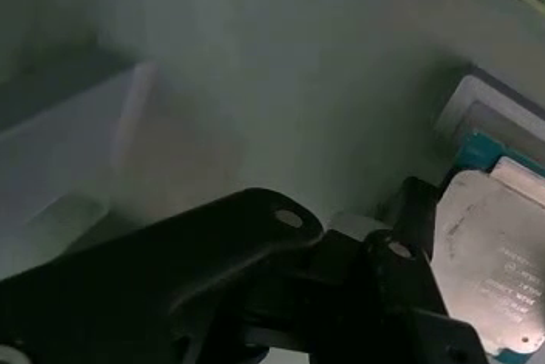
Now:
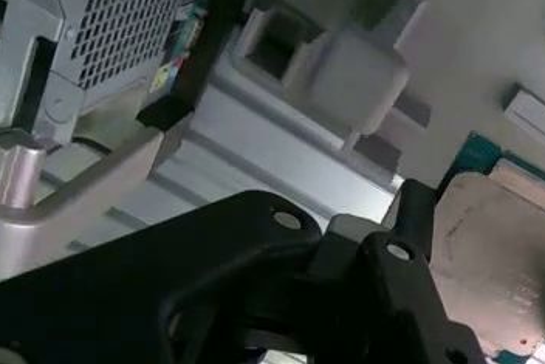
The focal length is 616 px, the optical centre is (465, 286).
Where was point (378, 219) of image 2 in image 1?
out of view
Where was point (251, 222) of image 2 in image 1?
on the gripper
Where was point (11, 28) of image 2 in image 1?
out of view
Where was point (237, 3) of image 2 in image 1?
out of view
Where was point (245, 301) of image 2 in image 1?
on the gripper
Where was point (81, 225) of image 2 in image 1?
out of view
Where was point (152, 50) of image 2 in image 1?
out of view
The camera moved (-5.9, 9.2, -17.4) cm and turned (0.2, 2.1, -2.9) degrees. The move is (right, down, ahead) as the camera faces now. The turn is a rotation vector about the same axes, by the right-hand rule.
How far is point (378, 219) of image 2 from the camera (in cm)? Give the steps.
Match in image 1: out of view, so can't triangulate
Depth by eye ~ 40.2 cm
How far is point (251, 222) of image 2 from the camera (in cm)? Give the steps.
Match in image 1: it moves with the camera, so can't triangulate
Depth by eye ~ 10.1 cm
